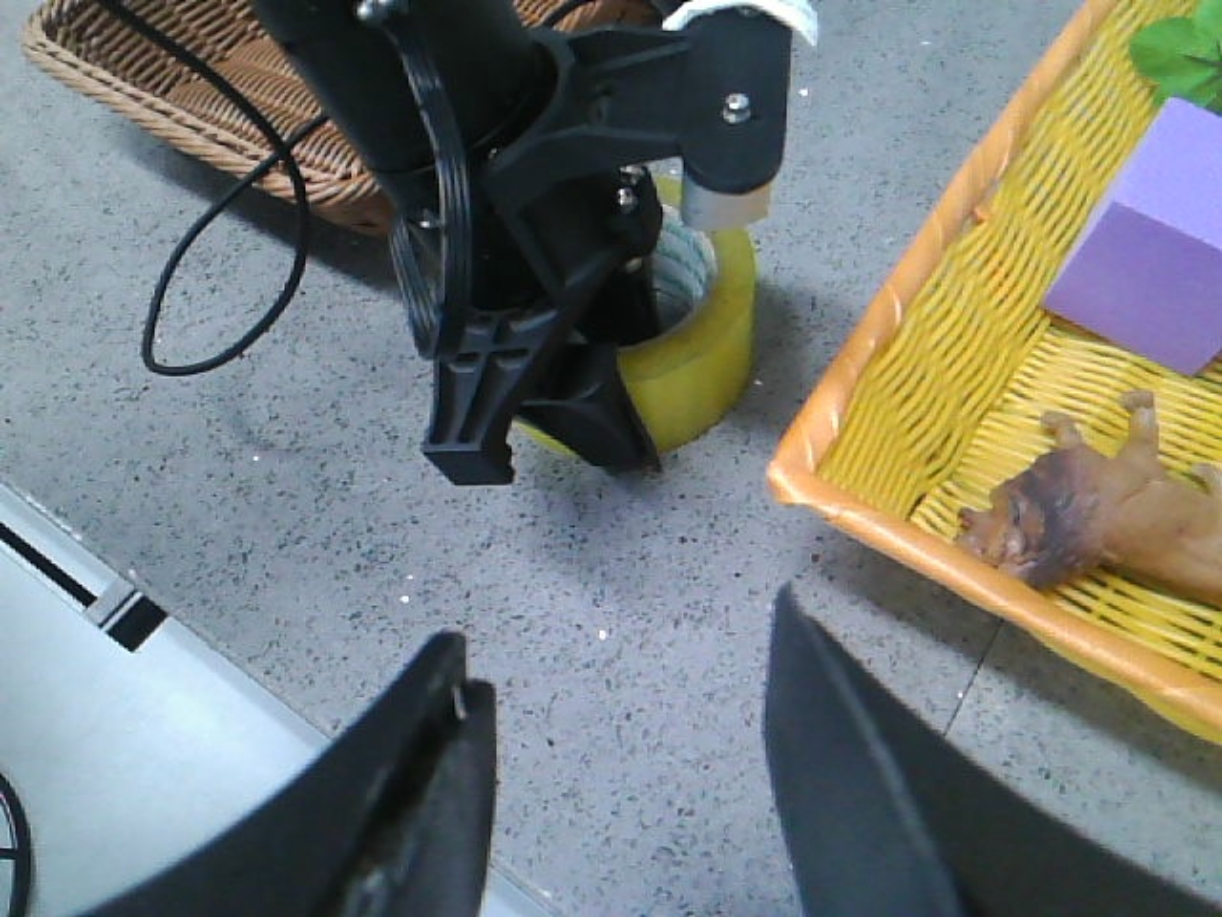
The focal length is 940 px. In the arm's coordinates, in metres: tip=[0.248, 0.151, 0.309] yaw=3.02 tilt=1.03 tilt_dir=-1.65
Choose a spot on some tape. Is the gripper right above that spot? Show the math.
Tape: at (703, 365)
Spot straight below the gripper: below the image
Error right in the image ~ 0.020 m
Error up in the image ~ 0.181 m
Image right, in the arm's axes = (cos(yaw), sin(yaw)) = (cos(3.02), sin(3.02)) = (-0.993, 0.121)
Image up, in the arm's axes = (-sin(yaw), cos(yaw)) = (-0.121, -0.993)
Move = error right * image right + error up * image up = 0.020 * (-0.993, 0.121) + 0.181 * (-0.121, -0.993) = (-0.042, -0.177) m
Target = tip + move = (0.248, 0.151) + (-0.042, -0.177) = (0.206, -0.026) m
Distance to move = sqrt((-0.042)**2 + (-0.177)**2) = 0.182 m
Lined up (within 0.02 m)? 0.182 >= 0.02, so no
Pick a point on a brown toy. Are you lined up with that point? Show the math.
Brown toy: at (1106, 507)
Spot straight below the gripper: below the image
Error right in the image ~ 0.136 m
Error up in the image ~ 0.113 m
Image right, in the arm's axes = (cos(yaw), sin(yaw)) = (cos(3.02), sin(3.02)) = (-0.993, 0.121)
Image up, in the arm's axes = (-sin(yaw), cos(yaw)) = (-0.121, -0.993)
Move = error right * image right + error up * image up = 0.136 * (-0.993, 0.121) + 0.113 * (-0.121, -0.993) = (-0.149, -0.096) m
Target = tip + move = (0.248, 0.151) + (-0.149, -0.096) = (0.099, 0.055) m
Distance to move = sqrt((-0.149)**2 + (-0.096)**2) = 0.177 m
Lined up (within 0.02 m)? 0.177 >= 0.02, so no
